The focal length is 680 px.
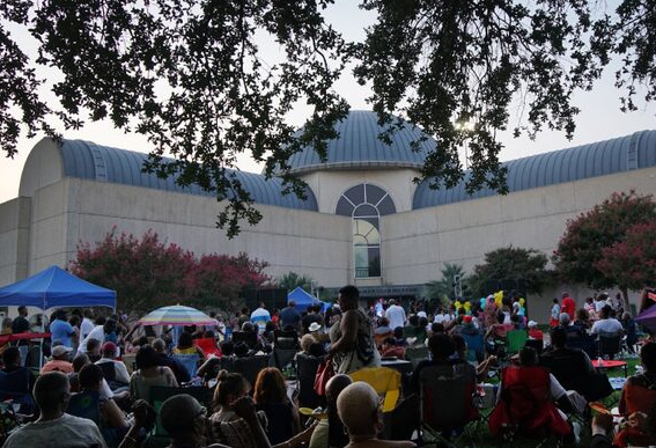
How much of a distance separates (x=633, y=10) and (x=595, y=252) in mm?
27981

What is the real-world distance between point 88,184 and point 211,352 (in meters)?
26.3

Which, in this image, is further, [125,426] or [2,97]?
[2,97]

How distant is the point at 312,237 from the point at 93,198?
1623 centimetres

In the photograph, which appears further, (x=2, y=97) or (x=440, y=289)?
(x=440, y=289)

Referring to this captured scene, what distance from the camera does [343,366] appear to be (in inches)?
273

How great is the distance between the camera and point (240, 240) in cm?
4435

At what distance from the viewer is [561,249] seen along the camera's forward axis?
1471 inches

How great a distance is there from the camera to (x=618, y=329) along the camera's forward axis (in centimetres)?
1414

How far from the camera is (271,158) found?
31.0 feet

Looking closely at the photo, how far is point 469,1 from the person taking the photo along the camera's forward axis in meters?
10.2

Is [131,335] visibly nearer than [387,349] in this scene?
No

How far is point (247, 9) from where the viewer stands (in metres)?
9.58

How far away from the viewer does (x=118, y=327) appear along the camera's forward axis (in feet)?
62.1

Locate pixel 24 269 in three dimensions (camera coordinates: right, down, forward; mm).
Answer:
(-16953, 2500, 39970)

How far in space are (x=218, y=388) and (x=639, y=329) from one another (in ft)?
67.5

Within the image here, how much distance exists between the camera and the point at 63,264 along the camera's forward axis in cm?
3608

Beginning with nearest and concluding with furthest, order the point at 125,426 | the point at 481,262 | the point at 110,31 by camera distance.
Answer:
the point at 125,426, the point at 110,31, the point at 481,262

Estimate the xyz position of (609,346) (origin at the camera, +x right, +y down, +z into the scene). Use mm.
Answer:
(5818, 2545, 13767)

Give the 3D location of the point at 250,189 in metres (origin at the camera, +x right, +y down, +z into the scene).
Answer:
(-5.33, -2.43, 47.81)

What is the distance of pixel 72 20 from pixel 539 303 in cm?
3792

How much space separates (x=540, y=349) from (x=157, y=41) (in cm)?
756

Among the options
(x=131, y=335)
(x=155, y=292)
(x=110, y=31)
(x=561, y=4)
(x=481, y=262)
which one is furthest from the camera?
(x=481, y=262)
